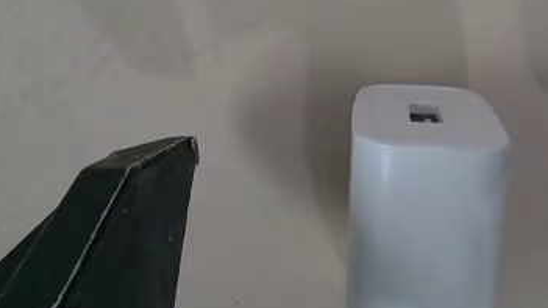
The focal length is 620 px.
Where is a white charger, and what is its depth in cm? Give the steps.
Location: (428, 144)
Opposite edges: (350, 256), (496, 259)
Size in pixels = √((496 − 350)² + (259 − 256)²) = 146 px
Physical size ≈ 2.3 cm
Depth = focal length × physical size / size in pixels = 620 × 2.3 / 146 = 9.8 cm
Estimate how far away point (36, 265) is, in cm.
6.3
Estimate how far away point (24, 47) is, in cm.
11.5
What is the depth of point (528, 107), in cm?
11.7
